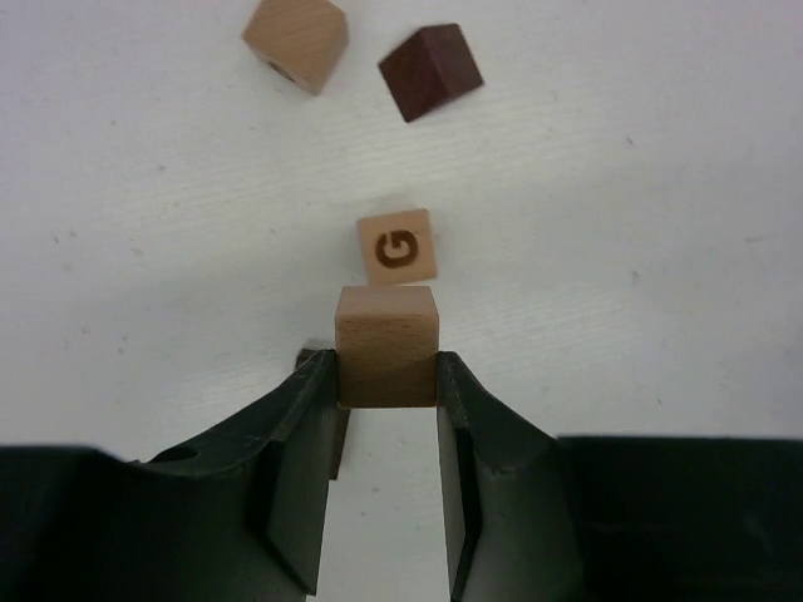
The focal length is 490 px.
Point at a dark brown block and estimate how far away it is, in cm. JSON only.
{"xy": [430, 72], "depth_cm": 20.6}
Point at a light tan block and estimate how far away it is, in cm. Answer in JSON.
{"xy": [387, 336], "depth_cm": 14.2}
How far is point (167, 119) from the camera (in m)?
0.220
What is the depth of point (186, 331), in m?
0.237
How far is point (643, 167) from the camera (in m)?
0.238
